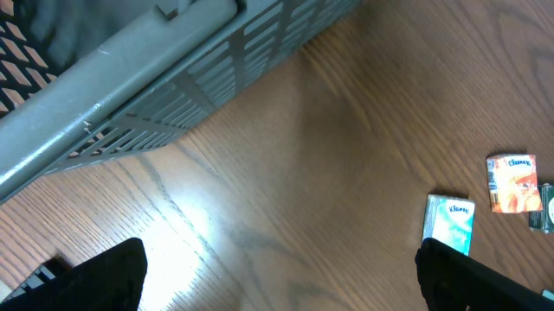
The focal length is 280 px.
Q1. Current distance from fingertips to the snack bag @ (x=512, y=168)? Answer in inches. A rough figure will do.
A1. 16 inches.

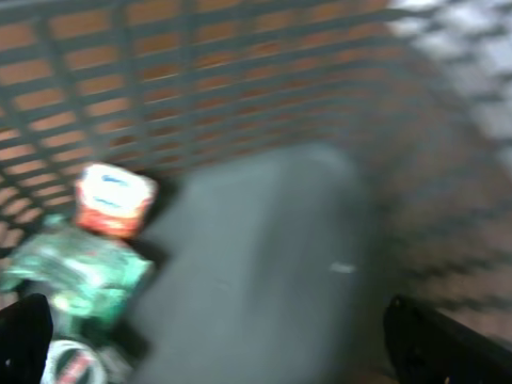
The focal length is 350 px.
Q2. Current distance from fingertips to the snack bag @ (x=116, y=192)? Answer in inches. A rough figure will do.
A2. 8 inches.

